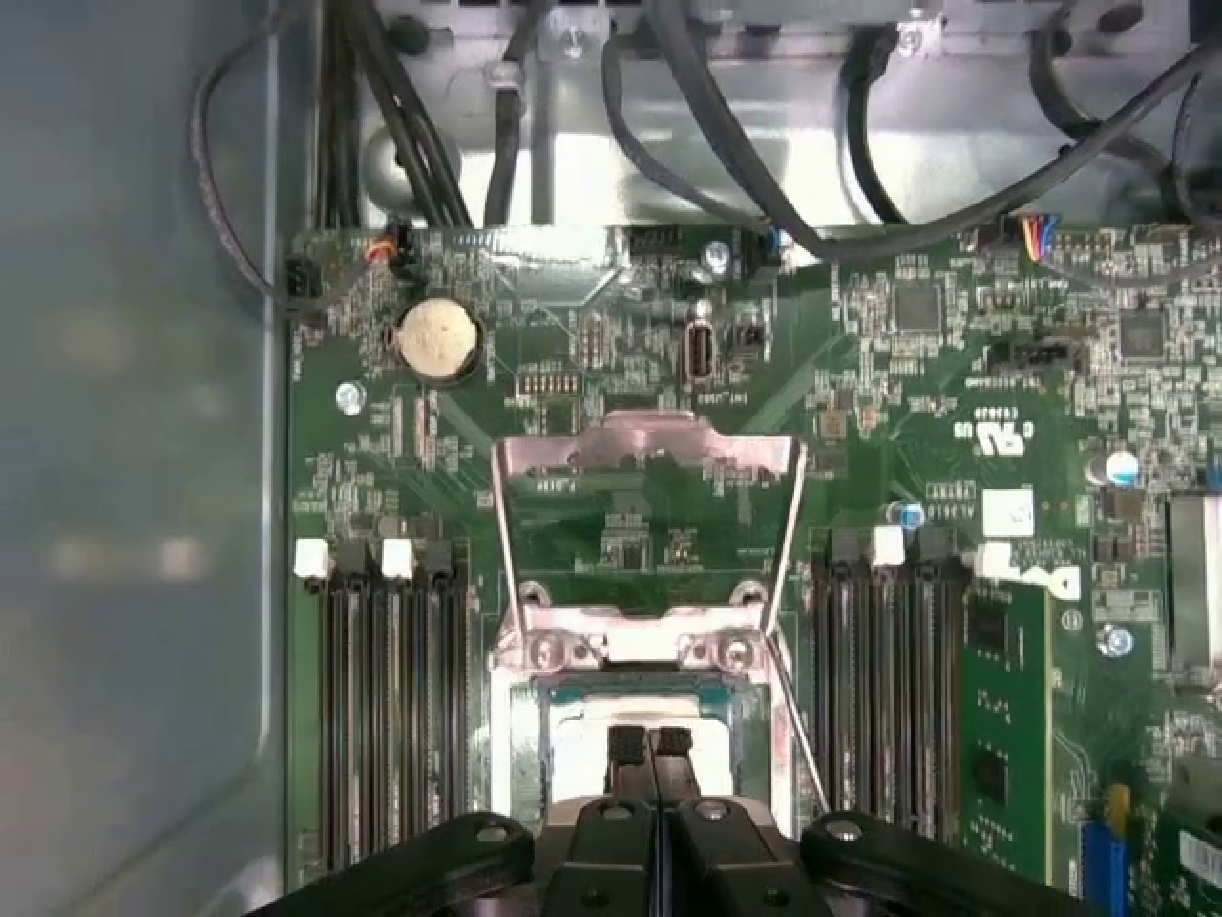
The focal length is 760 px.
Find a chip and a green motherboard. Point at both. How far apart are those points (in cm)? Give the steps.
Chip: at (919, 310), depth: about 19.5 cm
Green motherboard: at (930, 463), depth: about 19.3 cm
Gap across the image: about 3.9 cm
Depth gap = 19.5 - 19.3 = 0.2 cm
Straight-line distance = sqrt(gap across the image^2 + depth gap^2) = sqrt(3.9^2 + 0.2^2) = 3.9 cm
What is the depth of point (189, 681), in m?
0.154
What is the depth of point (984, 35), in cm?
21.1
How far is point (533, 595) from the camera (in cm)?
18.8
